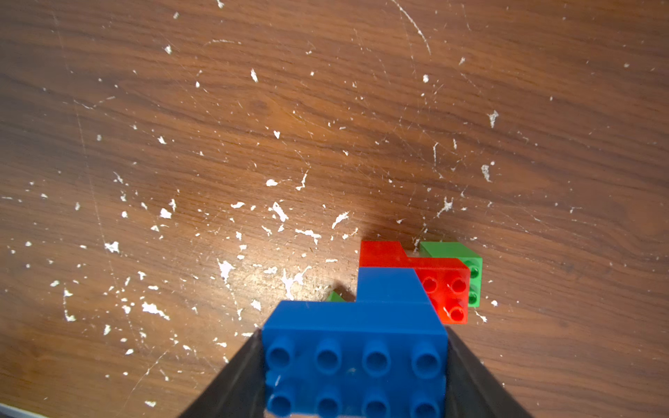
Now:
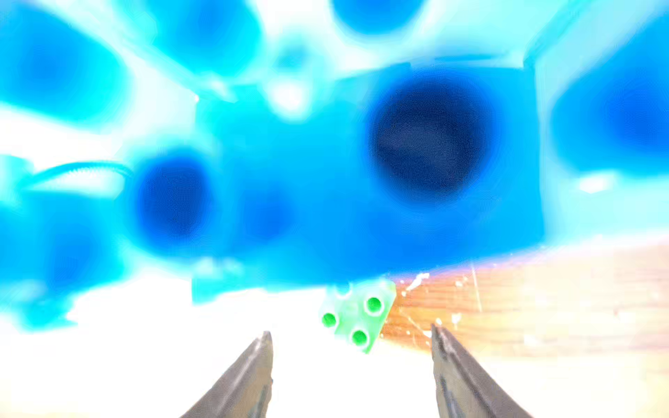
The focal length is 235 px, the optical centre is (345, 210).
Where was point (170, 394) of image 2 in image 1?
[187, 345]
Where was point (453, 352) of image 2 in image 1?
moved
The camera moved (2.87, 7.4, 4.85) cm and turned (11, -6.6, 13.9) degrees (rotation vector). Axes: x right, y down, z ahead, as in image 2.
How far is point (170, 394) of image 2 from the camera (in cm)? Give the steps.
In image 1: (187, 345)
Lens distortion: small, but non-square pixels can throw off triangulation
Depth ≈ 15.1 cm
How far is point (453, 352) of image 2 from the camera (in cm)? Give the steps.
In image 1: it moved, so can't triangulate
Depth ≈ 7.8 cm
